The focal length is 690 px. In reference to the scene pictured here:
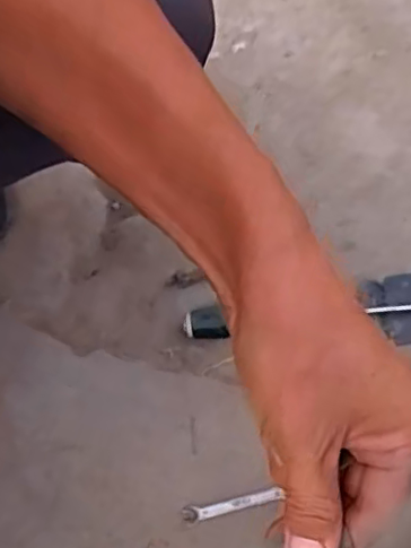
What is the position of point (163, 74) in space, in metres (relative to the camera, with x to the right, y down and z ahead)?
(-0.017, -0.081, 0.294)

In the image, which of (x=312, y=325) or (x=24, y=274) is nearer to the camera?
(x=312, y=325)

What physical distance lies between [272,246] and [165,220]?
57 mm

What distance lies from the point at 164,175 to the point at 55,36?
7.1 centimetres

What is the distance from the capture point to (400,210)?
0.720 metres

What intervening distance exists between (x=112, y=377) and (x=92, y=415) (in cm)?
4.1

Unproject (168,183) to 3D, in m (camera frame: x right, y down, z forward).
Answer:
(-0.015, -0.038, 0.302)

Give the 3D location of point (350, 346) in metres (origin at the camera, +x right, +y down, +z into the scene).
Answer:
(0.058, 0.029, 0.272)

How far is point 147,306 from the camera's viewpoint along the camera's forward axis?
0.709 metres

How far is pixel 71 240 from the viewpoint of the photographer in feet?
2.390

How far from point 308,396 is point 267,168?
94mm

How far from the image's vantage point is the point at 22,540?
2.166ft

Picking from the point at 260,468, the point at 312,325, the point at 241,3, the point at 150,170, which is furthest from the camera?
the point at 241,3

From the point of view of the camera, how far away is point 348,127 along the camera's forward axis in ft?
2.470

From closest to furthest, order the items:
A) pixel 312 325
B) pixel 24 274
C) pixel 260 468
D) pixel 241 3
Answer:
1. pixel 312 325
2. pixel 260 468
3. pixel 24 274
4. pixel 241 3

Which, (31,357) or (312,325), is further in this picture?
(31,357)

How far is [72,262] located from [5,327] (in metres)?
0.094

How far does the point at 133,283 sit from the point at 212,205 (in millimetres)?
432

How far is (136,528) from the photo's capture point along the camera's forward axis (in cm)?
65.3

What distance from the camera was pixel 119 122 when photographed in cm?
30.3

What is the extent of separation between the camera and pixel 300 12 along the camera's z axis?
0.786m

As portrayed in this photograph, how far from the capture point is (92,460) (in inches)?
25.91

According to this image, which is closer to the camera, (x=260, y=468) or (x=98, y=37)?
(x=98, y=37)
